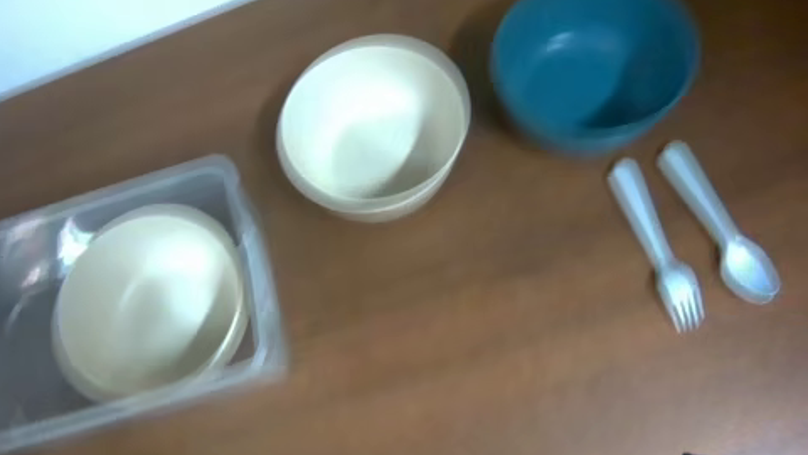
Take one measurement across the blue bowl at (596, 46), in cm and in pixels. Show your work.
Real size: about 16.9 cm
Opposite edges: (490, 70), (696, 70)
Size in the image = 696 - 490 = 206 px
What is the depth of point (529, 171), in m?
0.520
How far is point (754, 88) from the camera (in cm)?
51.0
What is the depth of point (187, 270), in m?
0.528
